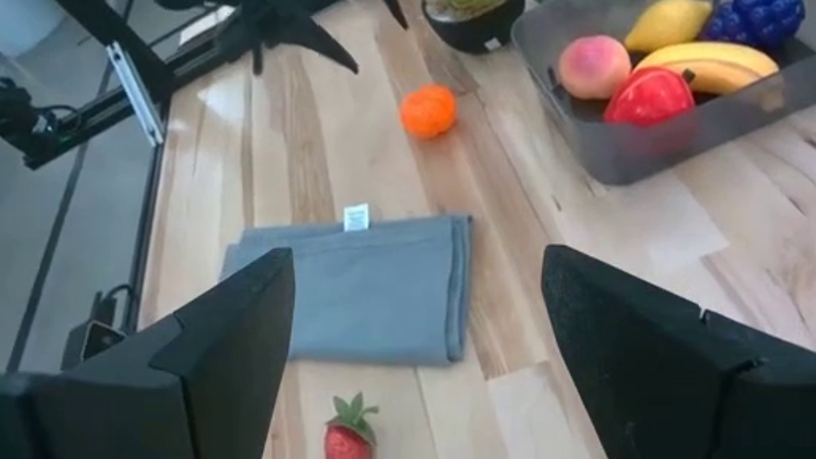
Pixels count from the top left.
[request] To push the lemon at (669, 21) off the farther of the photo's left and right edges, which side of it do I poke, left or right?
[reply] right
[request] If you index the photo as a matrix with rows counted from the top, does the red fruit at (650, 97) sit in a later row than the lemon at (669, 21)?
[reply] yes
